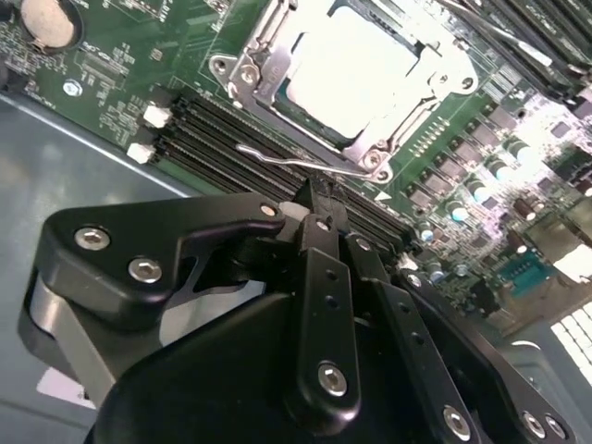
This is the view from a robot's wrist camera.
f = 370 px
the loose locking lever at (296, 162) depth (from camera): 18.3 cm
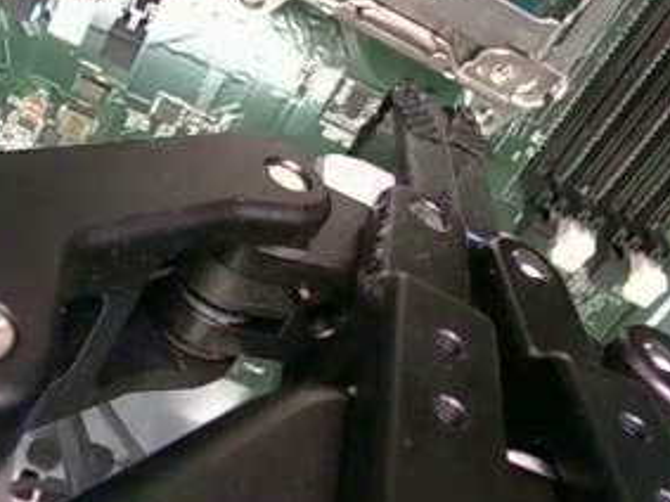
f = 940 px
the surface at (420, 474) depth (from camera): 7.4 cm
